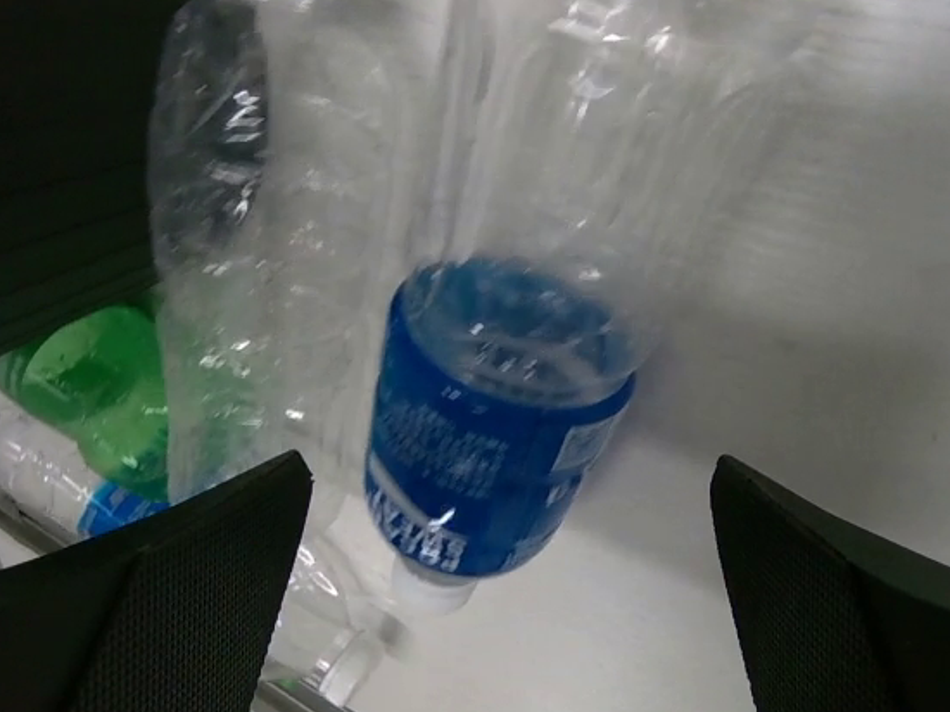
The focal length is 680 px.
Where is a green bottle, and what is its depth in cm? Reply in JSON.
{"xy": [90, 389], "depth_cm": 26.8}
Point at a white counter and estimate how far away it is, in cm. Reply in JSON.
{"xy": [883, 223], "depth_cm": 14.9}
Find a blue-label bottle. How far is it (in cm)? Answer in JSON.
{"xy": [505, 417], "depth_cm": 15.5}
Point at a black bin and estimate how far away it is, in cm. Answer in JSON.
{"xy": [69, 120], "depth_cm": 16.7}
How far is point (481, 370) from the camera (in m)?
0.156
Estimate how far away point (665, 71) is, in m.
0.157
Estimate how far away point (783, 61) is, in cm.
14.4
